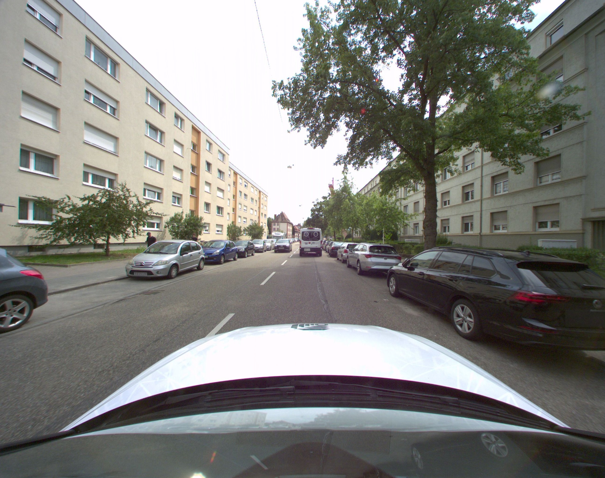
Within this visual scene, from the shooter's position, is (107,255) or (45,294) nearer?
(45,294)

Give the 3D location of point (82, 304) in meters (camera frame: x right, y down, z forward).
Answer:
(-5.33, 1.57, 5.38)

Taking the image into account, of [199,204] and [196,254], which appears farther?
[199,204]

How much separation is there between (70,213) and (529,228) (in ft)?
96.8

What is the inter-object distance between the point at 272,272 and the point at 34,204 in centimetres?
1426

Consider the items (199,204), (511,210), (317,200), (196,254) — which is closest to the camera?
(196,254)

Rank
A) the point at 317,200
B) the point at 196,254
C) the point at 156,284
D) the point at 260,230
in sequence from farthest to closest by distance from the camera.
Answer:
the point at 317,200 → the point at 260,230 → the point at 196,254 → the point at 156,284

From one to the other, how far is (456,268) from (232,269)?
10.3m

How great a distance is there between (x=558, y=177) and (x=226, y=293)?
68.0 ft

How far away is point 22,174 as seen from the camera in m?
11.9

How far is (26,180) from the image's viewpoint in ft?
39.6

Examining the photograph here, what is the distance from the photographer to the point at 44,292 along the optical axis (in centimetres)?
439

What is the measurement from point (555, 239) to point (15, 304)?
20.9 m

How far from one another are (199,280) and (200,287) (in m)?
1.44

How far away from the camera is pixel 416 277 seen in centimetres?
510

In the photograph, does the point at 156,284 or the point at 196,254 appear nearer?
the point at 156,284

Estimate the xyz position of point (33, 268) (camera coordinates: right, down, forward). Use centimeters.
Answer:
(-520, 58, 431)

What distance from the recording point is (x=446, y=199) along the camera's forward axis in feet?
84.5

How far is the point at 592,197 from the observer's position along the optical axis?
12.4 metres

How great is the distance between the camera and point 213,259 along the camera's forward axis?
1354cm

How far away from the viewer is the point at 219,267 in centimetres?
1280

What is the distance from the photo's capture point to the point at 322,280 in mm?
8247

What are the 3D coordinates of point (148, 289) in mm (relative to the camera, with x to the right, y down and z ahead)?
(-5032, 1629, 7200)
